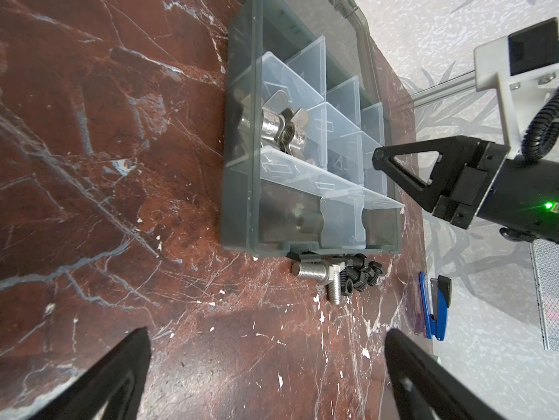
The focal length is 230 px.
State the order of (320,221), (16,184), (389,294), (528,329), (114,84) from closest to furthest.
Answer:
(16,184)
(114,84)
(320,221)
(389,294)
(528,329)

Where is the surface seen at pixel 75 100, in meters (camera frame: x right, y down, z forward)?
(-0.116, -0.058, 0.128)

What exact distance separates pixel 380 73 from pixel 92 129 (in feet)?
1.87

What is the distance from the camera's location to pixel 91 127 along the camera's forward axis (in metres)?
0.13

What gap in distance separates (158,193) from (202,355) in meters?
0.11

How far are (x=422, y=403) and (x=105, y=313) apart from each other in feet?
0.51

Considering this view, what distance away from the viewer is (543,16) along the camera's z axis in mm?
516

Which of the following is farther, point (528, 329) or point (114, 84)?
point (528, 329)

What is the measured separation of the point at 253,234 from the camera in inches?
6.03

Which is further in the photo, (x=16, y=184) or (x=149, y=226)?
(x=149, y=226)

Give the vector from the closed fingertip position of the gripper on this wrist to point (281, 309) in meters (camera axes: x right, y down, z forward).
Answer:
(0.007, 0.042, 0.141)

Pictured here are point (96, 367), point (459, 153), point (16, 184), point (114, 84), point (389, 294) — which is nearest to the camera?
point (96, 367)

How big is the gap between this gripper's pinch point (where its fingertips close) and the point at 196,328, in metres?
0.10

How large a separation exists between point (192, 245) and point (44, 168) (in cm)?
9.1

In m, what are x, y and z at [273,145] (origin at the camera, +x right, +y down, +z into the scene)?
(-0.005, -0.052, 0.203)

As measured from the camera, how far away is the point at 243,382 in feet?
0.64

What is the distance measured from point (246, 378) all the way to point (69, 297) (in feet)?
0.47

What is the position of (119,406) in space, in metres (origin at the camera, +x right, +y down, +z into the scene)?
(-0.055, 0.062, 0.078)

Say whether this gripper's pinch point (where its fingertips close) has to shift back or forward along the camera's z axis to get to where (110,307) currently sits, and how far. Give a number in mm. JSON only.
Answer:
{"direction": "forward", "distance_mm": 38}

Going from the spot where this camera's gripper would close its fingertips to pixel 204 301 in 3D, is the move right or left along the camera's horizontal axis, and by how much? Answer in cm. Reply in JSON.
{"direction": "left", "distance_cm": 5.2}

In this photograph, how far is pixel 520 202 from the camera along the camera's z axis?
0.640ft

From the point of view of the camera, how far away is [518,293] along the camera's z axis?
0.58m

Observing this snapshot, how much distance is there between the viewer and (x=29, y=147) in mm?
113

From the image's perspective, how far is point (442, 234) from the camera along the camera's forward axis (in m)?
0.68

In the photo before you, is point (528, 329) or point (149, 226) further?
point (528, 329)

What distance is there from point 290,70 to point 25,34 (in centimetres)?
15.5

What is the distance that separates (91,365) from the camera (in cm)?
12.3
